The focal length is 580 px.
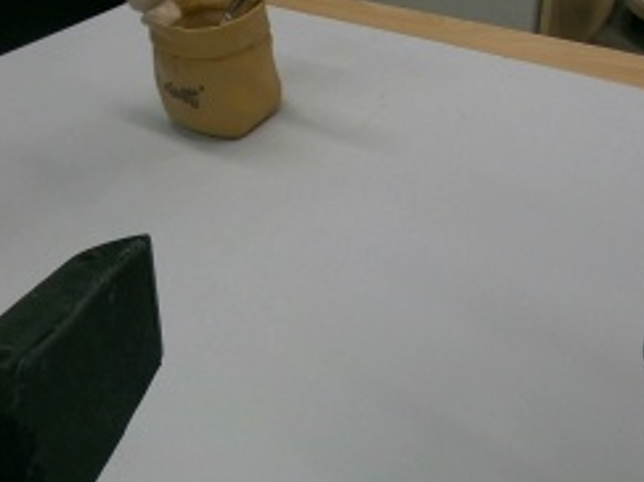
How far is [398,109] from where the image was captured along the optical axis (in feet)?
1.282

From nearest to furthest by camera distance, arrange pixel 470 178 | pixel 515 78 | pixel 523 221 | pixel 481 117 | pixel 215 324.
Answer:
pixel 215 324 < pixel 523 221 < pixel 470 178 < pixel 481 117 < pixel 515 78

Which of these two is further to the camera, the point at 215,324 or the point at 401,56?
the point at 401,56

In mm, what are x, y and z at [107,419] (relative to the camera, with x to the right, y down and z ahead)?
(-28, 24, 78)

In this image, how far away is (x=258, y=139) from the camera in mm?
384

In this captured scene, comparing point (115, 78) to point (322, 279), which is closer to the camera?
point (322, 279)

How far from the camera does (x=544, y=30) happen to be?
1447mm

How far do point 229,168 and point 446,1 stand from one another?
53.96 inches

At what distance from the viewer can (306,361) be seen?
24.6 cm

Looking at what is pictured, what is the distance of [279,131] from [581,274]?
21.4 cm

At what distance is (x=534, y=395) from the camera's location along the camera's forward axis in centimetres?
22.1

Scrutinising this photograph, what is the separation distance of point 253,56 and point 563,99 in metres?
0.208

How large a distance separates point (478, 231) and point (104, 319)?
242 millimetres

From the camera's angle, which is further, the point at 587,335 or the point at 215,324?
the point at 215,324

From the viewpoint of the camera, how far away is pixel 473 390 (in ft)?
0.743

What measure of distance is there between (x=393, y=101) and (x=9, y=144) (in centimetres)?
27.2

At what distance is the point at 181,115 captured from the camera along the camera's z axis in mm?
386

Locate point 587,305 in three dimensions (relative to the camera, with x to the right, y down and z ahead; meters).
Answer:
(0.118, 0.029, 0.250)

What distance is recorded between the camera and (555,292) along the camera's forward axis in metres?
0.258

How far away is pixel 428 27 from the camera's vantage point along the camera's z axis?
0.534 metres

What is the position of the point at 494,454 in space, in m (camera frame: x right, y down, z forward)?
(0.062, 0.077, 0.206)

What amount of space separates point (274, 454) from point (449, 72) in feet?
1.025

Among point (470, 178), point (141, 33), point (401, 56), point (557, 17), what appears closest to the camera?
point (470, 178)
